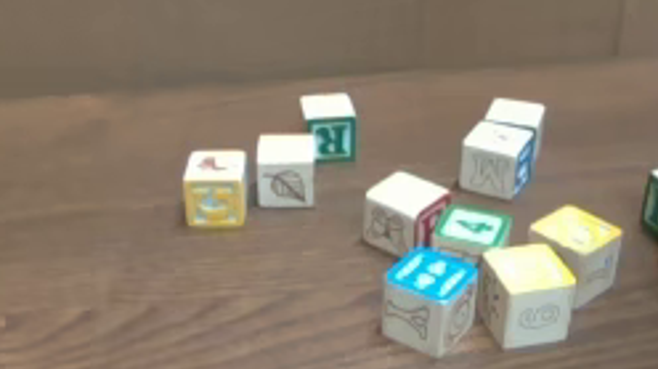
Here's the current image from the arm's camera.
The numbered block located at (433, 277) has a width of 0.040 metres.
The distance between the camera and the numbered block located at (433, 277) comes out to 0.359 metres.
